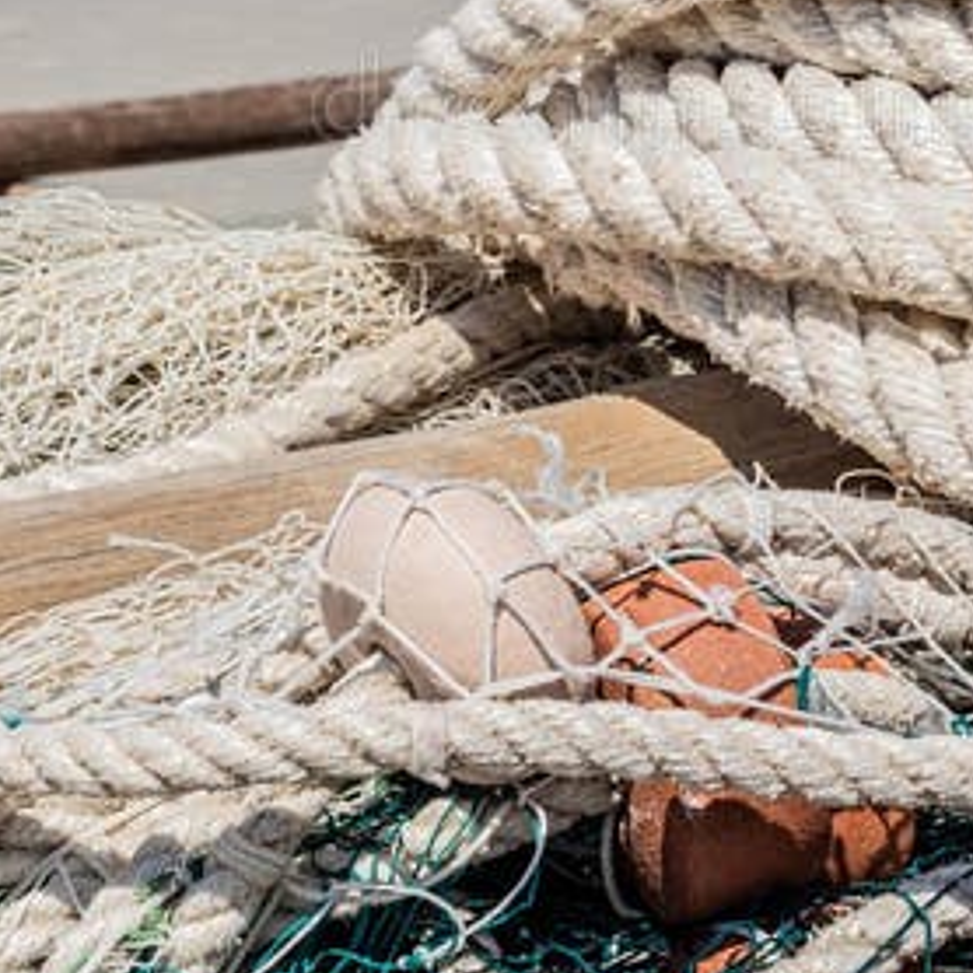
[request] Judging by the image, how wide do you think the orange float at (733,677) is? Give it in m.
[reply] Roughly 0.12 m
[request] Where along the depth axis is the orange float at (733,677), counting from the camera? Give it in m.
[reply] Roughly 1.92 m
